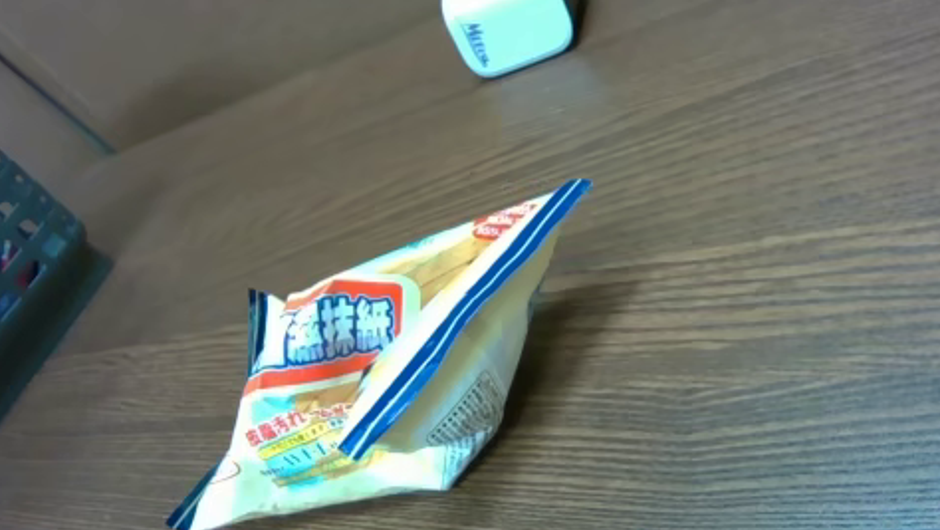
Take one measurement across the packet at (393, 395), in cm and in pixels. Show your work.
Real size ≈ 9.8 cm
Edge pixels: (349, 269), (425, 488)
Size in pixels = √((425 − 349)² + (488 − 269)²) = 232 px
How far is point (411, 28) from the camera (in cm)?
64.5
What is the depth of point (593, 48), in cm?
44.5
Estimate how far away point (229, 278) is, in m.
0.49
